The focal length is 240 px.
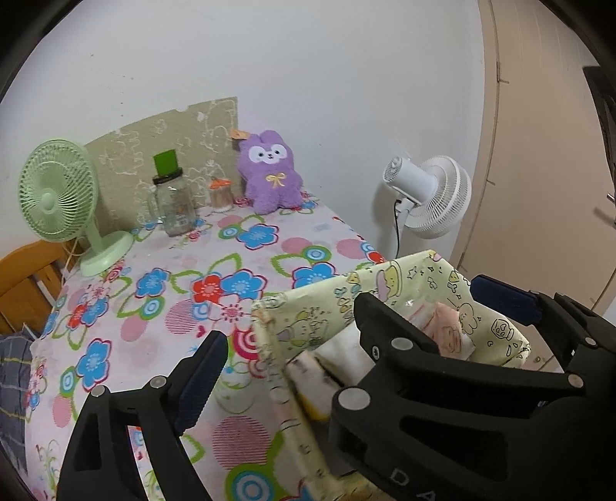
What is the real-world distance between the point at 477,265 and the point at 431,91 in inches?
34.92

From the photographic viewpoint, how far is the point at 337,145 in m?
0.647

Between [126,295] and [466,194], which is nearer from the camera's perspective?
[126,295]

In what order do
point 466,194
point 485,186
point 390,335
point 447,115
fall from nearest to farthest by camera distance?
point 390,335, point 466,194, point 447,115, point 485,186

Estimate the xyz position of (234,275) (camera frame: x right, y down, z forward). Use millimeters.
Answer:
(-120, 10, 361)

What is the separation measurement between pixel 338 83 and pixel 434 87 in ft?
1.382

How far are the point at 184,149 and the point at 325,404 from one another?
622mm

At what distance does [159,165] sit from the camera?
38.2 centimetres

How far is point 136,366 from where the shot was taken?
22.5cm

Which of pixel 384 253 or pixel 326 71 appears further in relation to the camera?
pixel 384 253

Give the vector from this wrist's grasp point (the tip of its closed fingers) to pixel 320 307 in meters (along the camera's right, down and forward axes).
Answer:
(0.009, -0.002, 0.073)

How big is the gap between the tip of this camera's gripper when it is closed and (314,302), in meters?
0.068

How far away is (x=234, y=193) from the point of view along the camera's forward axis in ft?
2.008

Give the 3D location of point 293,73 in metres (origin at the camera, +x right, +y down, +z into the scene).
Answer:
(-0.046, -0.519, 0.468)

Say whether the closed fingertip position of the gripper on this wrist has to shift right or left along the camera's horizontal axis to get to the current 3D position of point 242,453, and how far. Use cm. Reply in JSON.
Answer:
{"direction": "left", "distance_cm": 6.3}

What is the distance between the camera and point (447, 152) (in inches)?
31.92

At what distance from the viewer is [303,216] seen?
51.2 centimetres

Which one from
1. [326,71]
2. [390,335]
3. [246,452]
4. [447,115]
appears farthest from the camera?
[447,115]

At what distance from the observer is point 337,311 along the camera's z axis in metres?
0.214

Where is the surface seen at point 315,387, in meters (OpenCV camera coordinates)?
(0.003, 0.079, 0.145)

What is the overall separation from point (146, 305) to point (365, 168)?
0.731m

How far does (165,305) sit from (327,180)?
0.587 meters

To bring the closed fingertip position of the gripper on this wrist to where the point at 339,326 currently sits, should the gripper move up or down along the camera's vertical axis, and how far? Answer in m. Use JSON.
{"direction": "down", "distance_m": 0.021}

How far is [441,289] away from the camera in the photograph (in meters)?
0.221

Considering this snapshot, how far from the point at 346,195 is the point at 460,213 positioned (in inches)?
14.92

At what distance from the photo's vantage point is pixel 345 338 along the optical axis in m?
0.186
